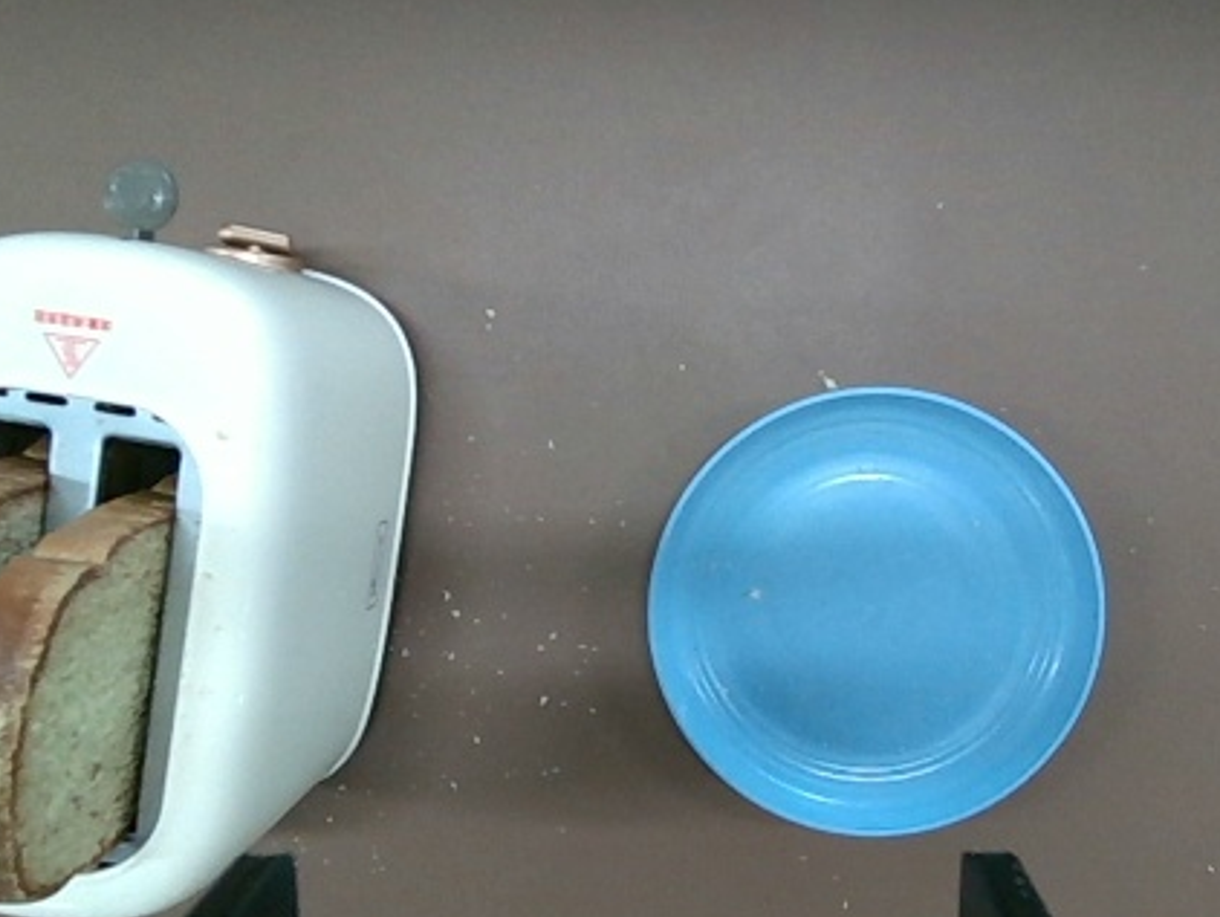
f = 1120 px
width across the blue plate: 200 mm
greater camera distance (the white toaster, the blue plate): the blue plate
